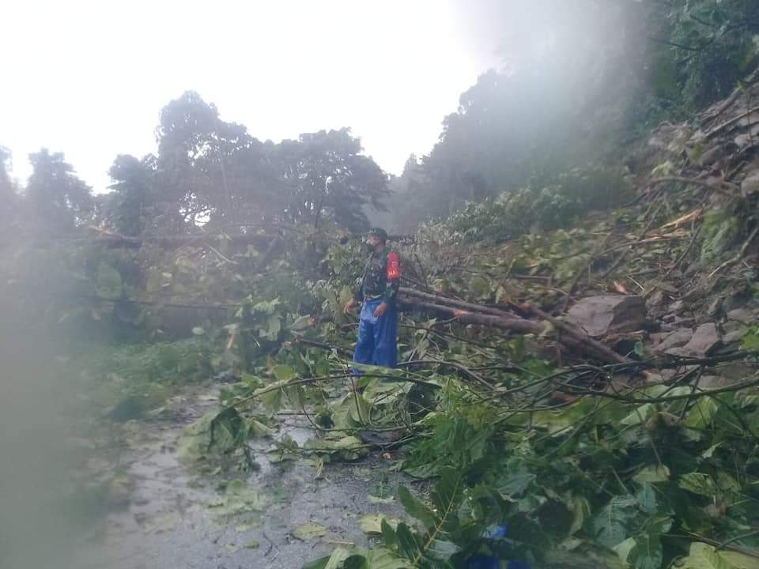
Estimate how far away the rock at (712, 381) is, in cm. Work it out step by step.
Edge pixels: (695, 383), (733, 381)
Actual size ≈ 20.3 cm
Size in the image = sqrt((733 - 695)^2 + (383 - 381)^2) = 38 px
Focal length ≈ 580 px
Depth = focal length * actual size / size in the image = 580 * 20.3 / 38 = 309.8 cm
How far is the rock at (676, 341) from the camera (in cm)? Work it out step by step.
Edge pixels: (655, 347), (691, 337)
Actual size ≈ 28.6 cm
Size in the image = sqrt((691 - 655)^2 + (347 - 337)^2) = 37 px
Depth = focal length * actual size / size in the image = 580 * 28.6 / 37 = 448.3 cm
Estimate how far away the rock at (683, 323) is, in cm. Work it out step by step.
Edge pixels: (673, 323), (695, 322)
Actual size ≈ 18.6 cm
Size in the image = sqrt((695 - 673)^2 + (323 - 322)^2) = 22 px
Depth = focal length * actual size / size in the image = 580 * 18.6 / 22 = 490.4 cm
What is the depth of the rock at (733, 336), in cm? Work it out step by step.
Edge pixels: (722, 338), (746, 332)
Actual size ≈ 16.4 cm
Size in the image = sqrt((746 - 722)^2 + (338 - 332)^2) = 25 px
Depth = focal length * actual size / size in the image = 580 * 16.4 / 25 = 380.5 cm
